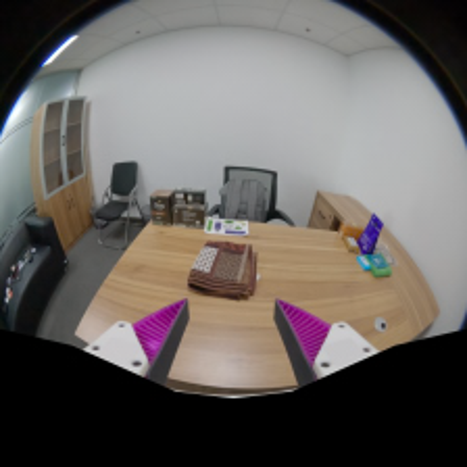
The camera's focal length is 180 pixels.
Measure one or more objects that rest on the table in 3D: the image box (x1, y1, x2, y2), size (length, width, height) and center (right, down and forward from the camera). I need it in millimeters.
brown folded cloth: [188, 242, 256, 298]; [193, 185, 53]; [-23, 113, 563] mm

